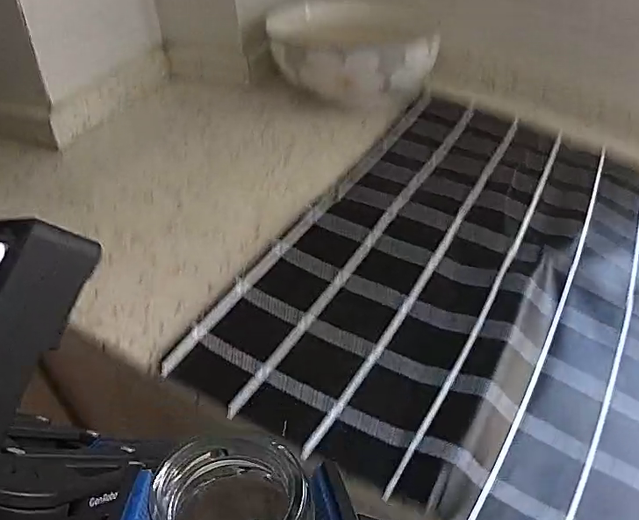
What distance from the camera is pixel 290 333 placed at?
35.0 cm

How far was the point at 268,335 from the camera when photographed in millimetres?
347

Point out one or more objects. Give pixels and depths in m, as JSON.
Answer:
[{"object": "white flowered bowl", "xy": [352, 52], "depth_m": 0.515}]

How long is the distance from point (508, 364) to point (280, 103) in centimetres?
42.1

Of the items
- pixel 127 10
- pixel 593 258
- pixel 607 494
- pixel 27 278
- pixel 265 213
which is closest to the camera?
pixel 27 278

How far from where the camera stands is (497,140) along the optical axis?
535 mm

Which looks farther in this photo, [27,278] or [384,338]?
[384,338]

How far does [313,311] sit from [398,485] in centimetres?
13.7

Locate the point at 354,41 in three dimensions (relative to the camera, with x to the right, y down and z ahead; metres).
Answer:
(0.050, -0.273, 0.639)

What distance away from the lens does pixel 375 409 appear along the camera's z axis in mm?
304

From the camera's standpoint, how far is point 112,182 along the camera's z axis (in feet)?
1.69

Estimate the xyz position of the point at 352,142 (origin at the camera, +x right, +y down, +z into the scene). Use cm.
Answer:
(3.5, -11.8, 54.0)

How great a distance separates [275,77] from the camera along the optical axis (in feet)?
2.23

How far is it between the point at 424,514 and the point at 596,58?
0.55m

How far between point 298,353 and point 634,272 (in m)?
0.28

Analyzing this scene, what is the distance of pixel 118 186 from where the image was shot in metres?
0.50

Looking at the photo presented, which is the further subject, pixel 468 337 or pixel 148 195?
pixel 148 195

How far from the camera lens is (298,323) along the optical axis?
0.36 m
